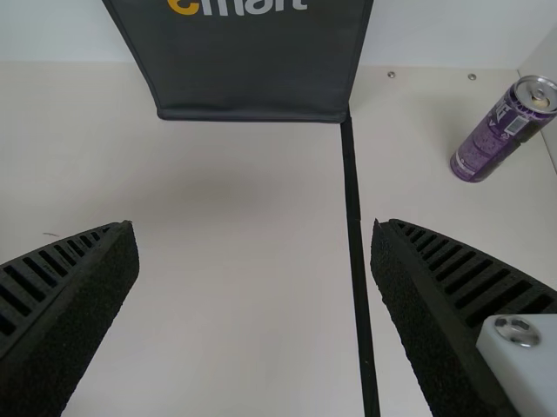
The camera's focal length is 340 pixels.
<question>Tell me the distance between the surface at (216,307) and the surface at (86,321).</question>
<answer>13.8 inches</answer>
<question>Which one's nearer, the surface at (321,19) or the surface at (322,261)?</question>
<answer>the surface at (321,19)</answer>
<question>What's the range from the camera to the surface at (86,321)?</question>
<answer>3.2 inches</answer>
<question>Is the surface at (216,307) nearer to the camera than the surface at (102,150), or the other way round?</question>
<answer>the surface at (216,307)</answer>
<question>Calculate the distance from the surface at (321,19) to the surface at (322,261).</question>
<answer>11.4 inches</answer>
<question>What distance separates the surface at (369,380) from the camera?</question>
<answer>15.2 inches</answer>
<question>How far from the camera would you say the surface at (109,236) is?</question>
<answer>3.9 inches</answer>
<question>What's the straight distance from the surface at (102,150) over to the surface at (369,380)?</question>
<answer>18.8 inches</answer>
